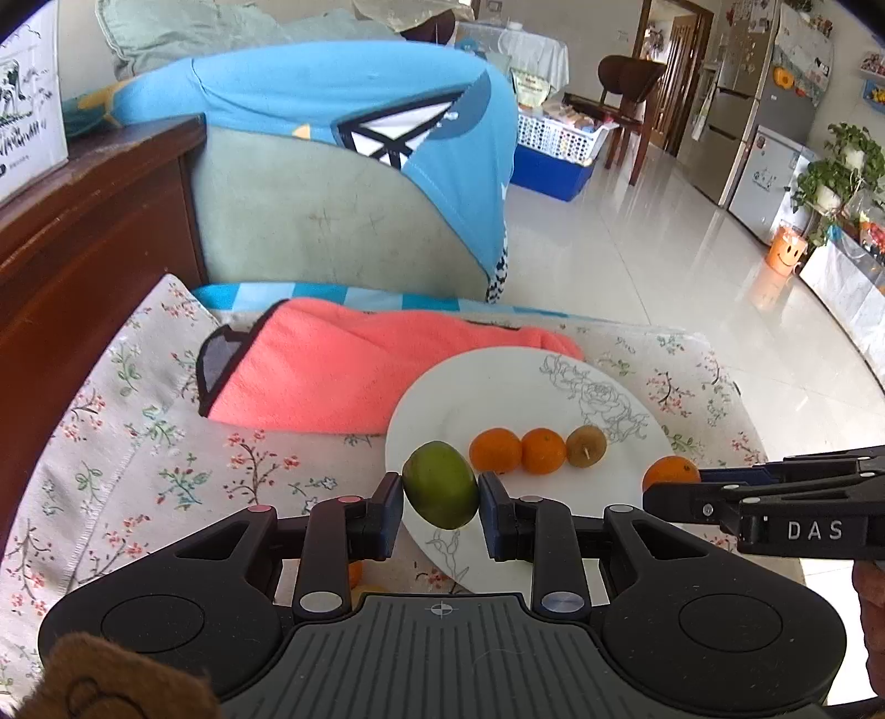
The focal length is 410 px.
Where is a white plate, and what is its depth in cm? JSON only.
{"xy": [498, 387], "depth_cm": 30.5}
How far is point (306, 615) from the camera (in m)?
0.055
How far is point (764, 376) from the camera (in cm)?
97.6
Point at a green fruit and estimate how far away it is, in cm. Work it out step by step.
Pixel: (440, 484)
Edge pixels: (415, 450), (467, 523)
Size in the image = √((467 − 415)² + (523 − 450)²) = 90 px
Physical size ≈ 3.4 cm
Depth = focal length × physical size / size in the image = 410 × 3.4 / 90 = 15.5 cm
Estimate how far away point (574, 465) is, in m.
0.261
